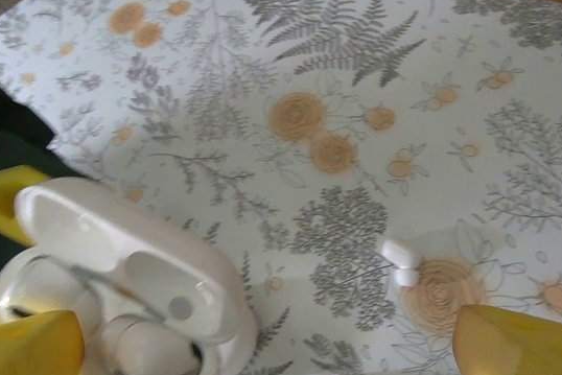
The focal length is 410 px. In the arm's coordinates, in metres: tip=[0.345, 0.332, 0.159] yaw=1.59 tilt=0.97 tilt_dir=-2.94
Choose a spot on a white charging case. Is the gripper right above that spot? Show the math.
White charging case: at (147, 262)
Spot straight below the gripper: (335, 366)
Gap right in the picture ≈ -0.022 m
Gap up in the picture ≈ 0.011 m
Picture right, in the arm's axes = (cos(yaw), sin(yaw)) = (cos(1.59), sin(1.59)) = (-0.019, 1.000)
Picture up, in the arm's axes = (-sin(yaw), cos(yaw)) = (-1.000, -0.019)
Move = gap right · picture right + gap up · picture up = -0.022 · (-0.019, 1.000) + 0.011 · (-1.000, -0.019) = (-0.011, -0.022) m
New position = tip + move = (0.345, 0.332) + (-0.011, -0.022) = (0.334, 0.310) m
Distance to move = √((-0.011)² + (-0.022)²) = 0.025 m
Lined up (within 0.02 m)? 0.025 ≥ 0.02, so no
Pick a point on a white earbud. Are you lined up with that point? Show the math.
White earbud: at (149, 356)
Spot straight below the gripper: (335, 366)
Gap right in the picture ≈ -0.022 m
Gap up in the picture ≈ -0.007 m, ignoring height (the point only appears above the landing spot because of the viewpoint)
Picture right, in the arm's axes = (cos(yaw), sin(yaw)) = (cos(1.59), sin(1.59)) = (-0.019, 1.000)
Picture up, in the arm's axes = (-sin(yaw), cos(yaw)) = (-1.000, -0.019)
Move = gap right · picture right + gap up · picture up = -0.022 · (-0.019, 1.000) + (-0.007) · (-1.000, -0.019) = (0.007, -0.022) m
New position = tip + move = (0.345, 0.332) + (0.007, -0.022) = (0.352, 0.310) m
Distance to move = √(0.007² + (-0.022)²) = 0.023 m
Lined up (within 0.02 m)? 0.023 ≥ 0.02, so no
